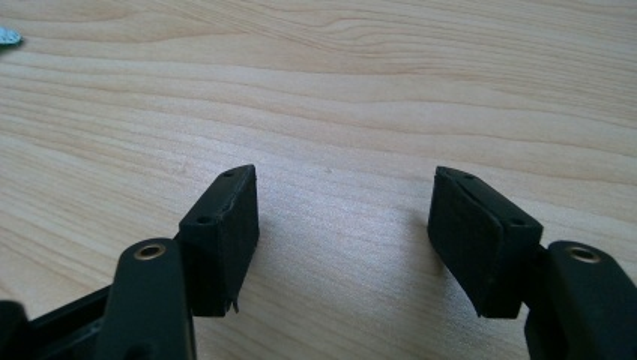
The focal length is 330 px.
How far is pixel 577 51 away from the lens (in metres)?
0.151

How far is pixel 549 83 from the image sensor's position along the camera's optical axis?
0.141 metres

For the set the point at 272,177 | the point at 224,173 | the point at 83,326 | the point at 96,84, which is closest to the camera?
the point at 83,326

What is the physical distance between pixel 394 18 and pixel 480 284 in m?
0.137

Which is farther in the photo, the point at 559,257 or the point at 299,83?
the point at 299,83

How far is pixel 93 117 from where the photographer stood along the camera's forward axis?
0.425 feet

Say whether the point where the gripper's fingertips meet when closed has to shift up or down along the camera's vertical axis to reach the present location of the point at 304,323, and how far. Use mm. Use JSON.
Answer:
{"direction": "down", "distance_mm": 34}

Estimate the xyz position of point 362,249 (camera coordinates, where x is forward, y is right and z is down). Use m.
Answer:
(0.104, 0.014, 0.022)

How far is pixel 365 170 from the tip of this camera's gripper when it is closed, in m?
0.014

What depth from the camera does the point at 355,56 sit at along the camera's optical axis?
0.485 feet

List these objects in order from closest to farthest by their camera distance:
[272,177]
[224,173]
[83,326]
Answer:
[83,326]
[224,173]
[272,177]

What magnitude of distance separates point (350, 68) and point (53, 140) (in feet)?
0.401

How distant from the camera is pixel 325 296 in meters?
0.097

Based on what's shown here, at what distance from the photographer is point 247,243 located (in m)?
0.082

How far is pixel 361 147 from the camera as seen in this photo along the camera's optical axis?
12.3 cm

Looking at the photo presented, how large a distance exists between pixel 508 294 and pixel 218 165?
96 millimetres

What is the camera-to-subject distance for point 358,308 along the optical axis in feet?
0.312

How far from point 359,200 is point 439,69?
7.5 cm

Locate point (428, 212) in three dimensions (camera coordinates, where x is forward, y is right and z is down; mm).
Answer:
(110, 37, 11)

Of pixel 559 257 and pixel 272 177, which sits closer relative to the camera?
pixel 559 257

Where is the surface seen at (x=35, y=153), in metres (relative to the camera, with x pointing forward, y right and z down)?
(0.121, -0.105, -0.010)

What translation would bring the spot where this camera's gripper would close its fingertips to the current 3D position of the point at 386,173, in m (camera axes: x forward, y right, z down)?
(0.005, 0.016, -0.009)

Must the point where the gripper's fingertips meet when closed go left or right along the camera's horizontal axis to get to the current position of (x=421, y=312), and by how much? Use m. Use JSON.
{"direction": "right", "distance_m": 0.021}

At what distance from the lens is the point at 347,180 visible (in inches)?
4.57

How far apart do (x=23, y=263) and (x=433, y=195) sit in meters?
0.126

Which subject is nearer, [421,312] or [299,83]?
[421,312]

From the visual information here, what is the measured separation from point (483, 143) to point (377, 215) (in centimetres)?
5.3
